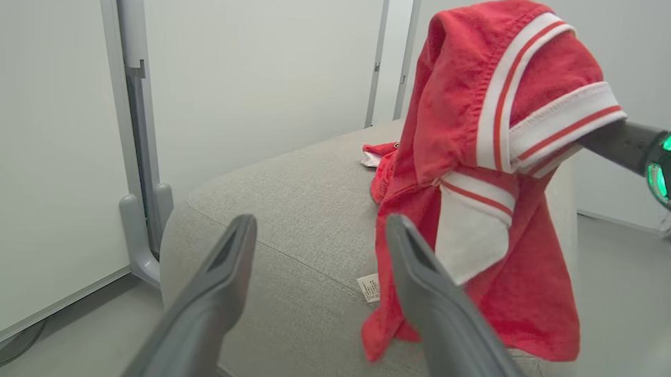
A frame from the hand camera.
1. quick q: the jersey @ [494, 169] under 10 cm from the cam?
no
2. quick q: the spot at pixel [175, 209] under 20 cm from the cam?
no
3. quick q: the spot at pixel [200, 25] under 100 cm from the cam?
yes
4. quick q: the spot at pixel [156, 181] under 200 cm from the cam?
yes
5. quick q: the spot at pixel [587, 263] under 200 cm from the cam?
yes
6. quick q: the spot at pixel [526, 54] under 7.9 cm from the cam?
no
